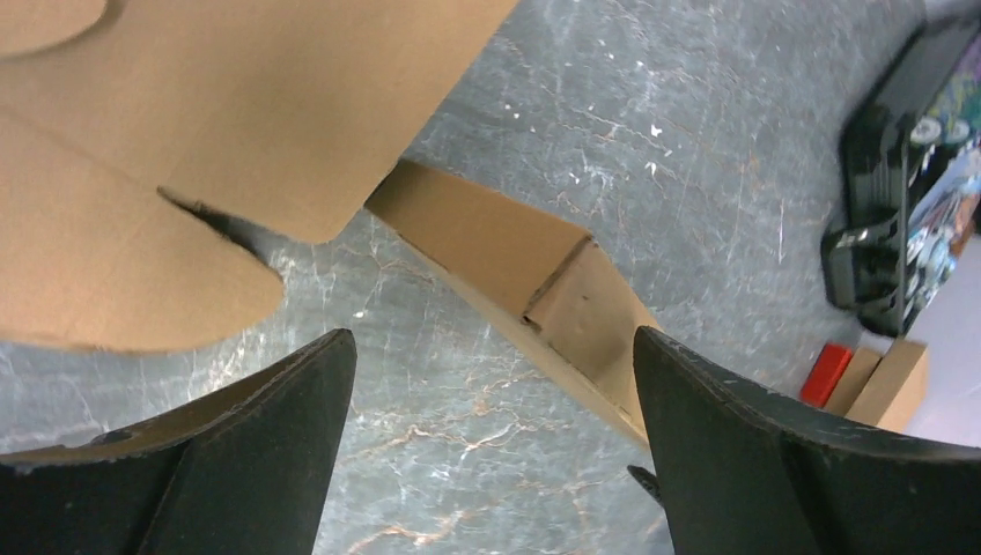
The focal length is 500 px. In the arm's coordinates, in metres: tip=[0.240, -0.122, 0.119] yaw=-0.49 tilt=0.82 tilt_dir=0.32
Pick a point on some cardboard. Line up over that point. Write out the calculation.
Cardboard: at (243, 106)
Going straight down, the gripper lands at: (352, 257)
Error right in the image: about -0.043 m
Error up in the image: about 0.068 m
Image right, in the arm's axes = (cos(yaw), sin(yaw)) = (cos(-0.49), sin(-0.49)) = (0.882, -0.471)
Image up, in the arm's axes = (-sin(yaw), cos(yaw)) = (0.471, 0.882)
Move = error right * image right + error up * image up = -0.043 * (0.882, -0.471) + 0.068 * (0.471, 0.882) = (-0.006, 0.080) m
New position = tip + move = (0.240, -0.122) + (-0.006, 0.080) = (0.234, -0.042) m
Length of the move = sqrt((-0.006)^2 + 0.080^2) = 0.080 m
Lined up before the move (within 0.02 m)? 0.080 >= 0.02, so no
